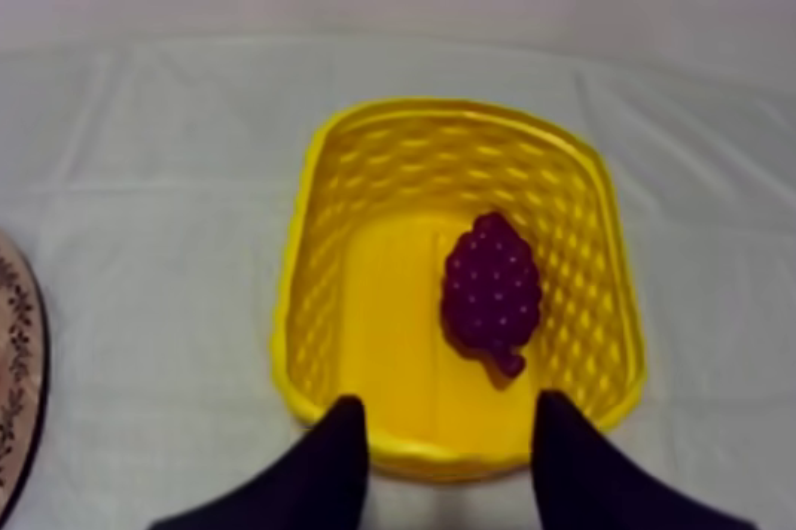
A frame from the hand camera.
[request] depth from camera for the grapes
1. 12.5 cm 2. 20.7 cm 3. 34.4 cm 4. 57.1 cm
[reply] 3. 34.4 cm
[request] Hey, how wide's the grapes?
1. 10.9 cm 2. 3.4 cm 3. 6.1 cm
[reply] 3. 6.1 cm
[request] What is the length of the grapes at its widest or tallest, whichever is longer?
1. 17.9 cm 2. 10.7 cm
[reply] 2. 10.7 cm
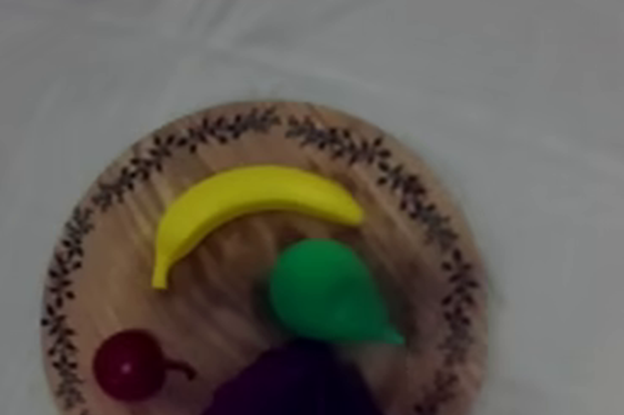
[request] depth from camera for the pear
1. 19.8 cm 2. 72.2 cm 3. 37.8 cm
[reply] 3. 37.8 cm
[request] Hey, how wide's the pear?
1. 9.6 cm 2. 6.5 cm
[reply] 2. 6.5 cm
